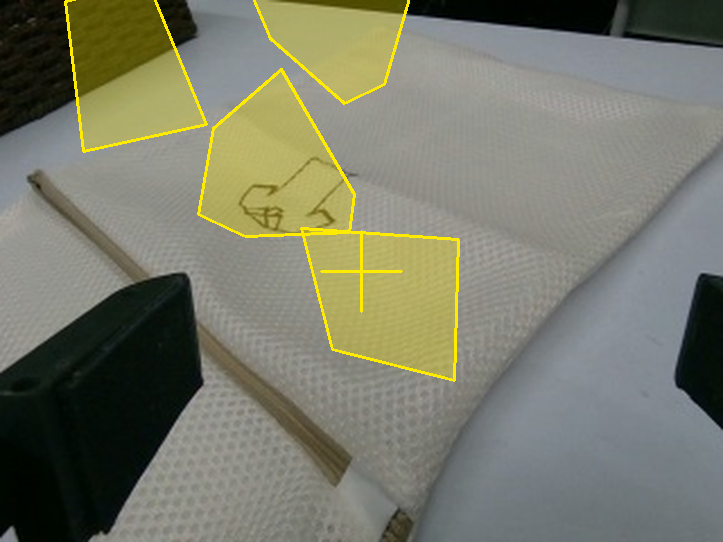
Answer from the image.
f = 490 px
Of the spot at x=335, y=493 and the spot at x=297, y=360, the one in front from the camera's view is the spot at x=335, y=493.
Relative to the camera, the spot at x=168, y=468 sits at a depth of 16.8 centimetres.
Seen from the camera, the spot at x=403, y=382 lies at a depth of 16.6 centimetres.
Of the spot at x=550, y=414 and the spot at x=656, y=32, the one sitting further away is the spot at x=656, y=32.
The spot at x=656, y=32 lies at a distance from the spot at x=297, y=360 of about 165.4 centimetres.
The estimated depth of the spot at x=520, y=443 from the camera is 16.8 centimetres.
